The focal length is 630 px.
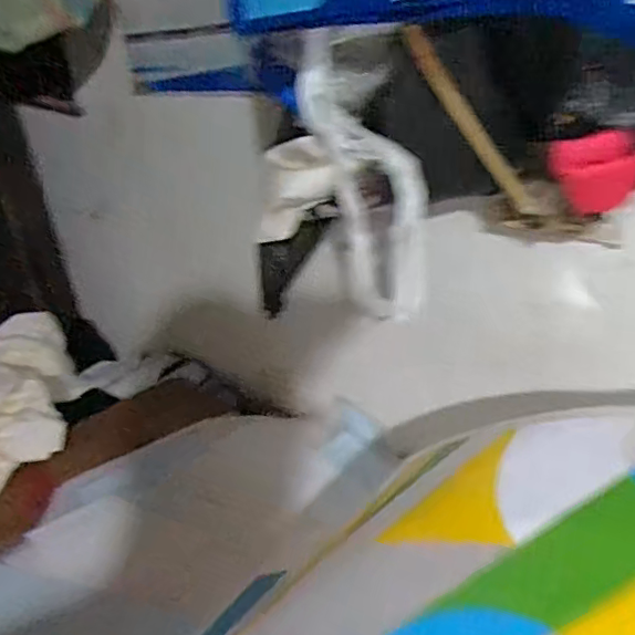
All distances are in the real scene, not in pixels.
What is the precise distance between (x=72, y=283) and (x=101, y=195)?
0.217 meters

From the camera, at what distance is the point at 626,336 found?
0.639 m

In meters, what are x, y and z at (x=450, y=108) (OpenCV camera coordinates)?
(0.103, -0.162, 0.492)

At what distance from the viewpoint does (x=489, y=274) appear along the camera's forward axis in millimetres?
718

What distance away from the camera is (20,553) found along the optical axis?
2.553ft

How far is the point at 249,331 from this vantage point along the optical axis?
1.034 m

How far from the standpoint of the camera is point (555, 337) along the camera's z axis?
70.1 cm

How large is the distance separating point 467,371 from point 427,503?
278 mm

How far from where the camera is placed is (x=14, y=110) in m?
1.122

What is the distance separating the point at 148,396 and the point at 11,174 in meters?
0.457

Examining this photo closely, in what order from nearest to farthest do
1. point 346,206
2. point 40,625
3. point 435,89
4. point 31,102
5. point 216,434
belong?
1. point 435,89
2. point 346,206
3. point 40,625
4. point 216,434
5. point 31,102

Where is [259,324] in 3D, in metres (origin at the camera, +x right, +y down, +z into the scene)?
(-0.095, 0.012, 1.036)

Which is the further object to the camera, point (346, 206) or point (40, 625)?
point (40, 625)

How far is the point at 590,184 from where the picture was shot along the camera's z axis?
1.474 ft

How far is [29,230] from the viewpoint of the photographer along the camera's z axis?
1113mm

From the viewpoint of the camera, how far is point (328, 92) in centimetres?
50.6

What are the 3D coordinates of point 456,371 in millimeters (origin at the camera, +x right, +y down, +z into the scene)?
(175, 68, 799)

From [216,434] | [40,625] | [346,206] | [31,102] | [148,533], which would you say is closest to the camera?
[346,206]

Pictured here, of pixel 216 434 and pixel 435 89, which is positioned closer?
pixel 435 89

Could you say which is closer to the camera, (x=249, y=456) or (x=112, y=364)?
(x=249, y=456)

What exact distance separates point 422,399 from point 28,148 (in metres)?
0.859

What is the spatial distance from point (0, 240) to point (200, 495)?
1.733 ft

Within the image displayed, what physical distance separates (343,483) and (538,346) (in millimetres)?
320
